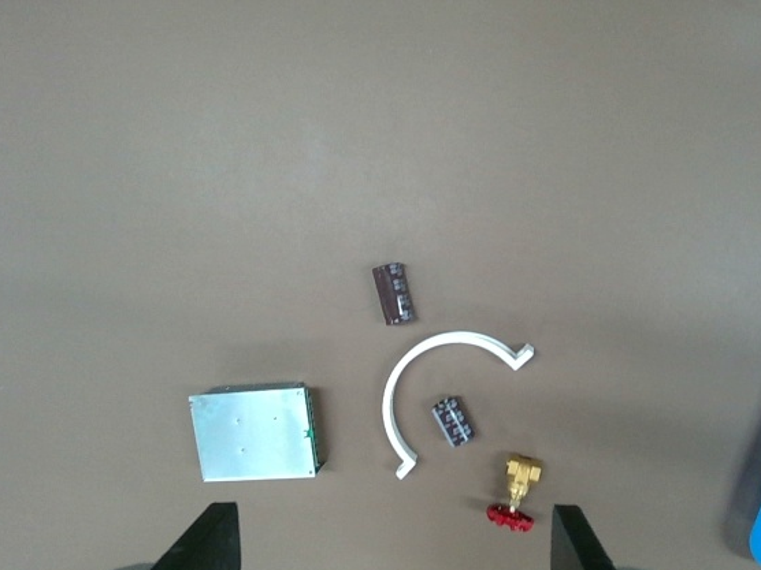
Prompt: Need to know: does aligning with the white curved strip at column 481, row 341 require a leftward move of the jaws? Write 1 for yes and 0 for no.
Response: 0

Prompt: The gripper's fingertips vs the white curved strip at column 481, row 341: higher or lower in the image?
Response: lower

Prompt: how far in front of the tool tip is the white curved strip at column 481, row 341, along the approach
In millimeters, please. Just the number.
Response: 385

